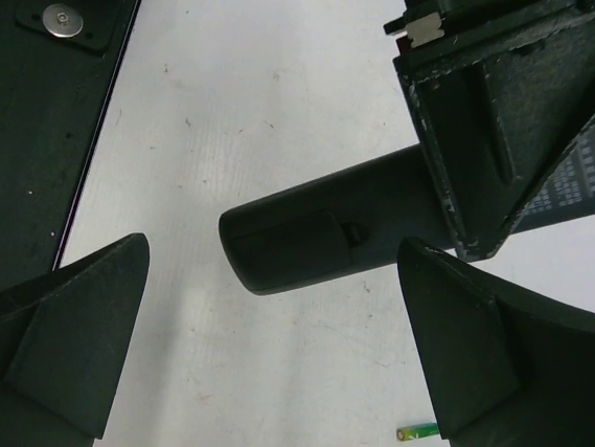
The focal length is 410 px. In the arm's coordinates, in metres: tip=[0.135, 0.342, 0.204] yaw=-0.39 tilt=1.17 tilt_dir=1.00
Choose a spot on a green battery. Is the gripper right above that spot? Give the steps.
Green battery: pixel (420, 429)
Where the gripper would land: (233, 259)
Offset right in the picture ≈ 0.232 m
Offset up in the picture ≈ -0.132 m
Picture right, in the arm's axes = (cos(yaw), sin(yaw)) = (cos(-0.39), sin(-0.39)) = (0.925, -0.380)
Picture up, in the arm's axes = (-sin(yaw), cos(yaw)) = (0.380, 0.925)
Move = offset right × picture right + offset up × picture up = 0.232 × (0.925, -0.380) + (-0.132) × (0.380, 0.925) = (0.164, -0.210) m
Goal = tip + move = (0.135, 0.342) + (0.164, -0.210) = (0.299, 0.132) m
Length of the move = √(0.164² + (-0.210)²) = 0.266 m
Lined up (within 0.02 m)? 0.266 ≥ 0.02, so no
